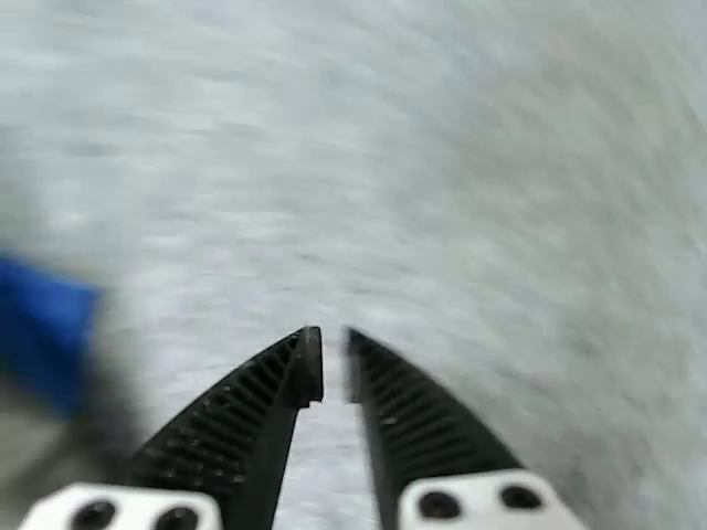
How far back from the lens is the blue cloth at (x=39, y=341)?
Depth: 20.7 cm.

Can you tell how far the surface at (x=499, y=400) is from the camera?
The camera is 20.8 cm from the surface at (x=499, y=400).

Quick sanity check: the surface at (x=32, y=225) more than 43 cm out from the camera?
No.

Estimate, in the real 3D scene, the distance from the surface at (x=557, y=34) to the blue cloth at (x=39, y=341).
23.5 cm

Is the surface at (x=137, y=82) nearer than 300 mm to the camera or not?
Yes.

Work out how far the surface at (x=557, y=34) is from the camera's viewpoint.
18.5 cm or so.

